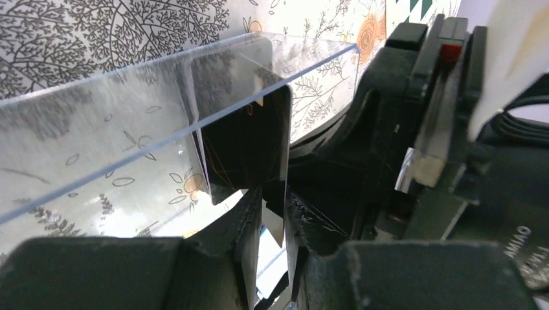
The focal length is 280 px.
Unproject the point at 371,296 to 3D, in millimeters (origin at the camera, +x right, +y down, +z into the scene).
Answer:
(10, 15, 30)

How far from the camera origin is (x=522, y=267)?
0.083 metres

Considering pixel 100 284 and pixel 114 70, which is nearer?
pixel 100 284

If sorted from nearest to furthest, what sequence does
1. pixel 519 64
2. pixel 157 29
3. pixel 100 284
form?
pixel 100 284
pixel 519 64
pixel 157 29

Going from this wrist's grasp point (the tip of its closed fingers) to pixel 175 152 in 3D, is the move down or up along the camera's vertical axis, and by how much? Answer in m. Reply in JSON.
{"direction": "up", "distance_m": 0.021}

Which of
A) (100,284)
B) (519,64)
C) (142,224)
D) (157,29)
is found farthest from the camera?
(142,224)

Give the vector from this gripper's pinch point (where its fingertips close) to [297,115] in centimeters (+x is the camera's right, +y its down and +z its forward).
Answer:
(1.9, -5.2, 7.3)

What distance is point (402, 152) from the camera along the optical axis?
0.271ft

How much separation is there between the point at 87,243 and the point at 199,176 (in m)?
0.133

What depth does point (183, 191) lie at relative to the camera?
161 millimetres

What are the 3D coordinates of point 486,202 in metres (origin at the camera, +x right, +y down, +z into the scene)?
(0.062, 0.013, 0.081)

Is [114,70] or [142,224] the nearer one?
[114,70]

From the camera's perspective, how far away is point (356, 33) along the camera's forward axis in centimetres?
24.8

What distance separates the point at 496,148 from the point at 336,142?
0.048m

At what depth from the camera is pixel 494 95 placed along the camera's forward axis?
0.213 feet

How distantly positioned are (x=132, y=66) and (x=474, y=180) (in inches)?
4.90

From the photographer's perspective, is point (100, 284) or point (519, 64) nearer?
point (100, 284)

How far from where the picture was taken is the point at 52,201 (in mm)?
109

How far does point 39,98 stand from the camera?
0.095 metres

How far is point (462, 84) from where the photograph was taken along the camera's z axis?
2.90 inches

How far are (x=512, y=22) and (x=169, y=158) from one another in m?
0.142

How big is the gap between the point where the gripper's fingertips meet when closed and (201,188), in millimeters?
48

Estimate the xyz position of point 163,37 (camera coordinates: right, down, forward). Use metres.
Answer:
(-0.049, -0.052, 0.120)

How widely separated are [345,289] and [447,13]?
56.1 cm

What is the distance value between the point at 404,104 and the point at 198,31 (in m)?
0.102

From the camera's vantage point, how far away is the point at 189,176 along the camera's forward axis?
0.522ft

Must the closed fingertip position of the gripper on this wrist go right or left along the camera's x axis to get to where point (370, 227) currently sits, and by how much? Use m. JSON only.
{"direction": "right", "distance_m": 0.038}
